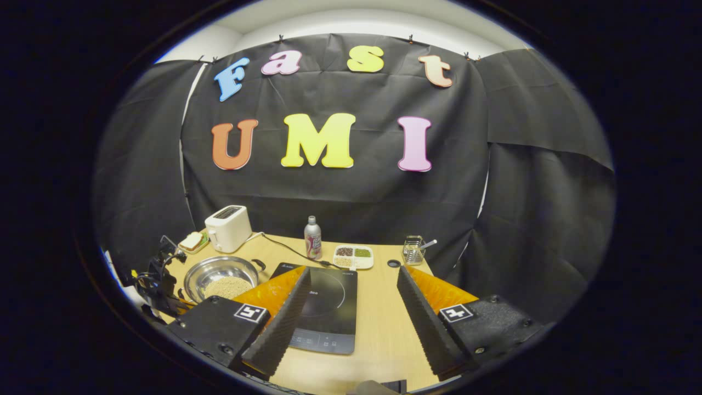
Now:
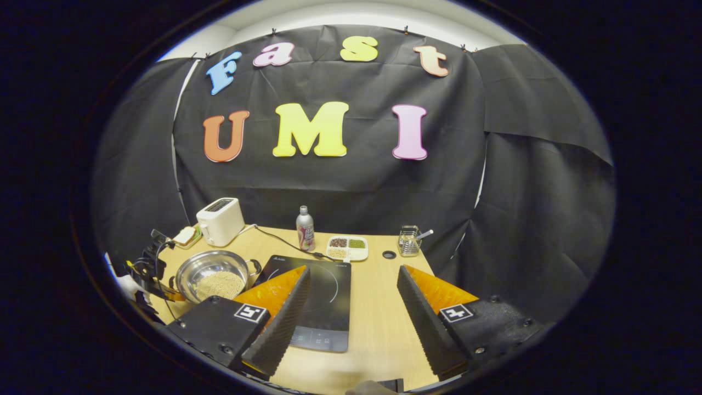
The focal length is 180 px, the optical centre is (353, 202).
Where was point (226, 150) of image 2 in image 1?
[234, 158]
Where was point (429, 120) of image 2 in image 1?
[433, 132]
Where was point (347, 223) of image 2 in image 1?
[354, 232]
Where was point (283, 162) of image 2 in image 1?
[291, 172]
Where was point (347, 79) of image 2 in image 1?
[354, 90]
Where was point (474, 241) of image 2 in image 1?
[476, 250]
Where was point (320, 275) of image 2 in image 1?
[324, 280]
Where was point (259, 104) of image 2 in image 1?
[267, 113]
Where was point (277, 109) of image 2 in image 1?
[286, 120]
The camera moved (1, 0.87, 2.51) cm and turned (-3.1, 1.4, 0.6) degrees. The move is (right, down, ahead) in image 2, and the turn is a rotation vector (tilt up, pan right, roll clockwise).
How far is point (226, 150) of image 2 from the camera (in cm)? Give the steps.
Match in image 1: (234, 158)
Lens distortion: too large to triangulate
Depth ≈ 75.4 cm
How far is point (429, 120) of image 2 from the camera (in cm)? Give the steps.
Match in image 1: (433, 132)
Lens distortion: too large to triangulate
Depth ≈ 71.9 cm
